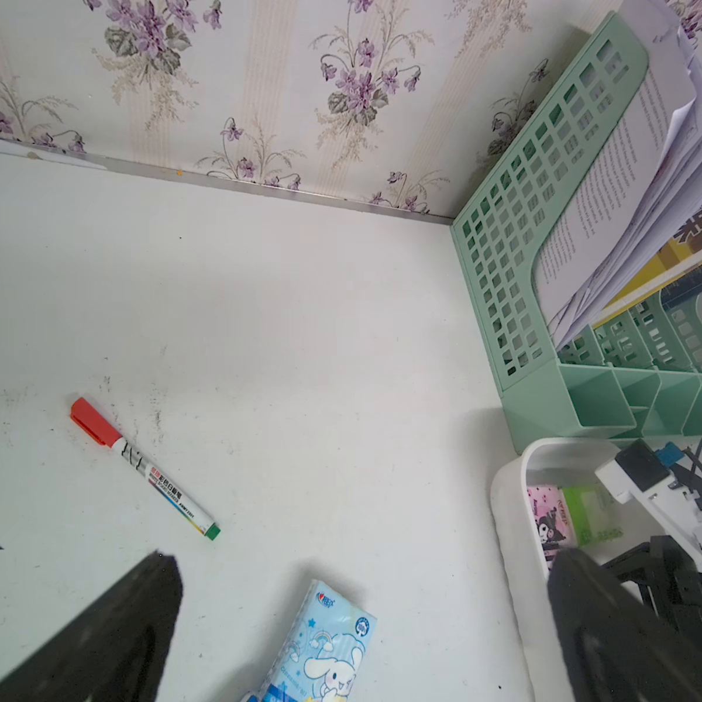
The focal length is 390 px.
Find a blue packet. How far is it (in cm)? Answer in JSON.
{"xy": [322, 656], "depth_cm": 26.8}
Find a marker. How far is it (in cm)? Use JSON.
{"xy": [83, 415], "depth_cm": 29.6}
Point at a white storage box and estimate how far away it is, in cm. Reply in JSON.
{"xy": [551, 459], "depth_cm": 40.4}
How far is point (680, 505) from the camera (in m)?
0.305
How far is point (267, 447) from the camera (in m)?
0.345
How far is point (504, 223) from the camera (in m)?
0.491
